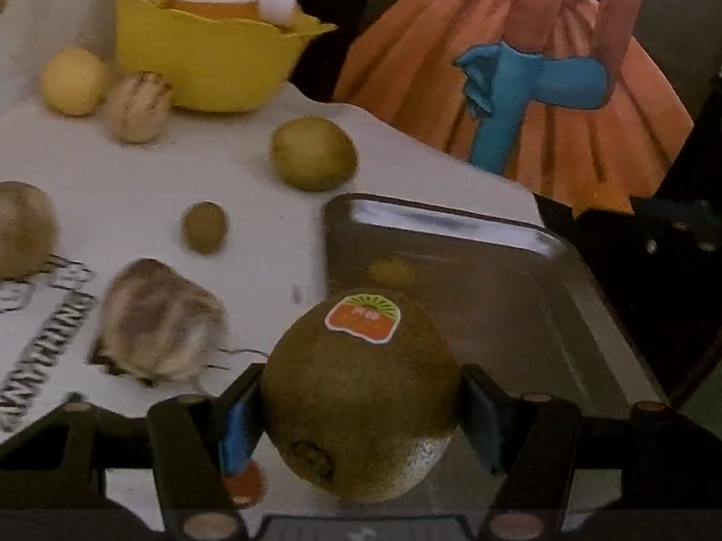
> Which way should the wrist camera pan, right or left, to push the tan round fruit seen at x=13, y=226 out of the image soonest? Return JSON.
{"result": "right"}
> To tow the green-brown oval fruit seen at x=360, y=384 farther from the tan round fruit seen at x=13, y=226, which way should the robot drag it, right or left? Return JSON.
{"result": "right"}
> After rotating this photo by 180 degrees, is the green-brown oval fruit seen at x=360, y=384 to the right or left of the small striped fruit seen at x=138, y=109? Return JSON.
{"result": "left"}
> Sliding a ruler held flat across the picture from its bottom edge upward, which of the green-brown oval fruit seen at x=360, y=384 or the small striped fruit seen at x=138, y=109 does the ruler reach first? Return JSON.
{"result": "the green-brown oval fruit"}
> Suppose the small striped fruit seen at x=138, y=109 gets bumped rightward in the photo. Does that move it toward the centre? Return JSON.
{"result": "yes"}
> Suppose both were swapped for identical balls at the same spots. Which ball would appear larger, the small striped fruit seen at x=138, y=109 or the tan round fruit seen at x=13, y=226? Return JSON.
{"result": "the tan round fruit"}
